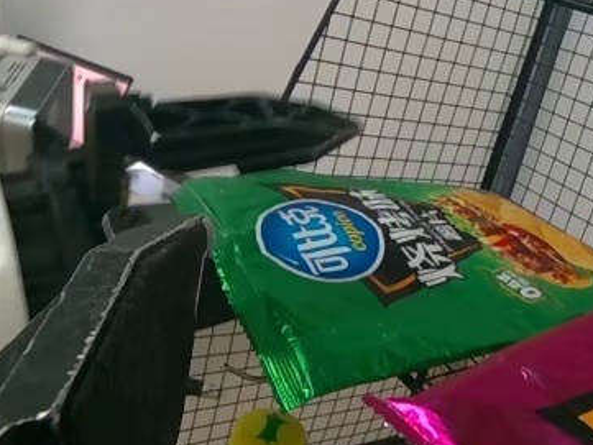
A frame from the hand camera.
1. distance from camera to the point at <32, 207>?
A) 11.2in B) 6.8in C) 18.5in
B) 6.8in
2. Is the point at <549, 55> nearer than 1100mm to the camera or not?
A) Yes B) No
A) Yes
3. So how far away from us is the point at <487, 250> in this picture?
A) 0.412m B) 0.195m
B) 0.195m
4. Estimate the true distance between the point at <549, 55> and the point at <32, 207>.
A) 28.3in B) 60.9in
A) 28.3in
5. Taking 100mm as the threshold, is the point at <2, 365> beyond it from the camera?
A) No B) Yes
A) No
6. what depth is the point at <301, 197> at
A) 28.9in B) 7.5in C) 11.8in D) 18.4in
B) 7.5in
